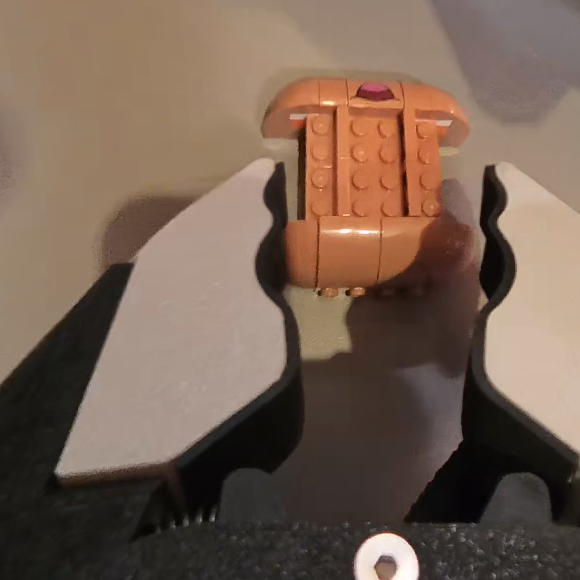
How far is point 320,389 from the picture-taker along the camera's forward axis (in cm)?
15.3

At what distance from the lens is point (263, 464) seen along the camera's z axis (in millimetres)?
81

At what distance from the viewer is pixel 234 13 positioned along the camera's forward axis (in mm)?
170

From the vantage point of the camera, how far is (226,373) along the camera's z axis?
3.10 inches

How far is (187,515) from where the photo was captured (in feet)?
0.246

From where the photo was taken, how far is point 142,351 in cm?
8.3

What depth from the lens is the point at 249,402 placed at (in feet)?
0.244

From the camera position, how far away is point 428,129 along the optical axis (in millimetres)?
144
